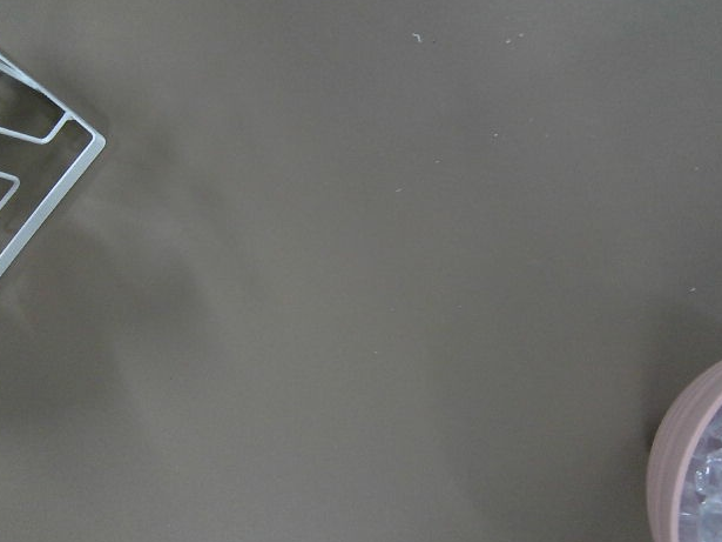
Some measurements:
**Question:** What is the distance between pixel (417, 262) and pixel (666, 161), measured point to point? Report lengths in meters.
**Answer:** 0.175 meters.

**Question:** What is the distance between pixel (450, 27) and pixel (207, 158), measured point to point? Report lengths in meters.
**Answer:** 0.184 meters.

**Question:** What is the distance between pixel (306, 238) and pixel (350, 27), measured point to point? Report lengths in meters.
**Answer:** 0.144 meters.

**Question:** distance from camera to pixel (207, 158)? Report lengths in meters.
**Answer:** 0.366 meters.

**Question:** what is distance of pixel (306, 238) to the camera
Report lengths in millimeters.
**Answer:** 362 millimeters.

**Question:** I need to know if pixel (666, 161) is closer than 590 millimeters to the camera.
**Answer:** Yes.

